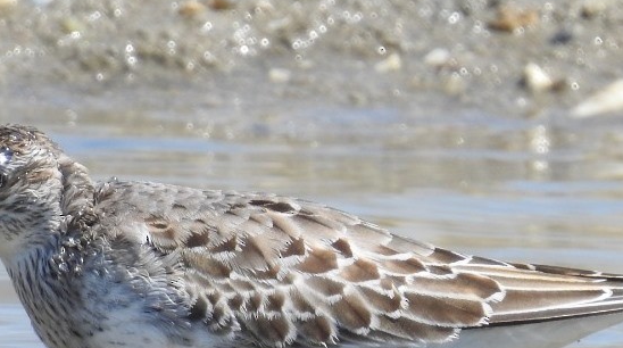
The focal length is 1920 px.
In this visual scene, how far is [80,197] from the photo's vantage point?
790 cm

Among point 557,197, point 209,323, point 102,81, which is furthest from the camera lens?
point 102,81

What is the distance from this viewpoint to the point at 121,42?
1353 centimetres

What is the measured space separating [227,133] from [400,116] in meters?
1.23

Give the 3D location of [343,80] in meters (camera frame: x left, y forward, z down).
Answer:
(-0.22, 13.35, -0.65)

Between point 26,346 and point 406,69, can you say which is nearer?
point 26,346

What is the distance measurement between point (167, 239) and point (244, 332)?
49cm

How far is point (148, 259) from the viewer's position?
7368mm

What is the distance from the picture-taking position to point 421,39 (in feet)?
44.6

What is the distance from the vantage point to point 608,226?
1043 centimetres

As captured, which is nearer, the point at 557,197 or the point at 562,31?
the point at 557,197

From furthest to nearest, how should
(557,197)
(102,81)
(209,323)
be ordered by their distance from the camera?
(102,81) > (557,197) > (209,323)

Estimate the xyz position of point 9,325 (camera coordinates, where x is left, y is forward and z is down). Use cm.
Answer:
(138, 871, 69)

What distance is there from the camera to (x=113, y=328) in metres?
7.25

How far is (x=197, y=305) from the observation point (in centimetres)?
725

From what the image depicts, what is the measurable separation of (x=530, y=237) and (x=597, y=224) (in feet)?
1.68

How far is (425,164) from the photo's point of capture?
1183 cm

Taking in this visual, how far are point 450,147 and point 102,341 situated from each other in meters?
5.34

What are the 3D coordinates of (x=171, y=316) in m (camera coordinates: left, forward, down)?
(0.53, 7.22, 0.54)

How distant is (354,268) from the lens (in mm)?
7596

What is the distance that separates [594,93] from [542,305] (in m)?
5.85

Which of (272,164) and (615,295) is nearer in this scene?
(615,295)

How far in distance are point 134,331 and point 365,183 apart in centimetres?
416
